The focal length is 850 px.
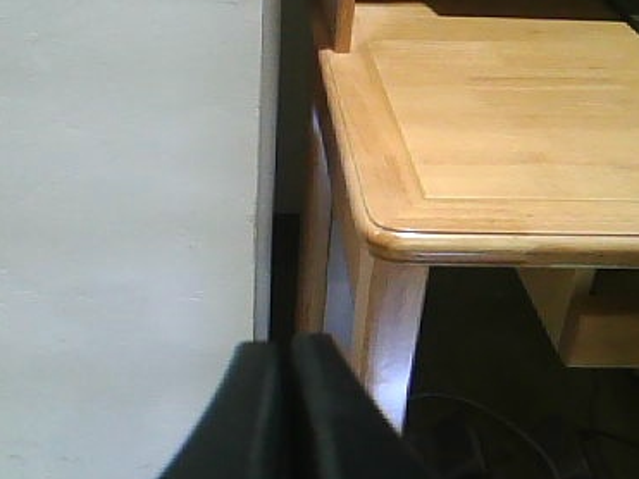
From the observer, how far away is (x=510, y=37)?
0.82 meters

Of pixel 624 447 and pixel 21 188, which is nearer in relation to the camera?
pixel 21 188

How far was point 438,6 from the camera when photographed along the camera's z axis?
2.921 ft

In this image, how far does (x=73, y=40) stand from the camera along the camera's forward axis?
0.72m

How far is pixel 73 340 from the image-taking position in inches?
35.79

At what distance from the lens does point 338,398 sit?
0.326ft

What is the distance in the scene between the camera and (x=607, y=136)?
648 millimetres

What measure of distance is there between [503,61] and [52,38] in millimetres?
399

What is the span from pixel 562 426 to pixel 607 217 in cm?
96.3

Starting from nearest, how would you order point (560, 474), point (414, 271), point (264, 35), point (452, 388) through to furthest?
point (414, 271), point (264, 35), point (560, 474), point (452, 388)

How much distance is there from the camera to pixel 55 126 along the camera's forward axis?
769mm

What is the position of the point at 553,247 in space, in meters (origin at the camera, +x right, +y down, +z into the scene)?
(0.143, 0.004, 0.529)

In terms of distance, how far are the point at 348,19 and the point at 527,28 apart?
0.658 ft

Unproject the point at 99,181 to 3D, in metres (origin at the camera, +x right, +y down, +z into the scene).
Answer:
(-0.210, -0.055, 0.805)

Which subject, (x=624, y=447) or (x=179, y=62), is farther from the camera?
(x=624, y=447)

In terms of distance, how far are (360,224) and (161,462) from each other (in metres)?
0.60

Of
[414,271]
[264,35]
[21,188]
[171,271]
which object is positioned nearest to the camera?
[414,271]

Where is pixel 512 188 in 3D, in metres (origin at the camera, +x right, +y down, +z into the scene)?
(0.129, -0.034, 0.576)

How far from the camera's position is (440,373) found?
1521 millimetres

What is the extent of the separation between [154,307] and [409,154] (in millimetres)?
395

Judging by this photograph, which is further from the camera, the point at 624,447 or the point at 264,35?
the point at 624,447

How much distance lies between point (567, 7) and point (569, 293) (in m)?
0.43

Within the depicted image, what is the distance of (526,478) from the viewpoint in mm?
1341
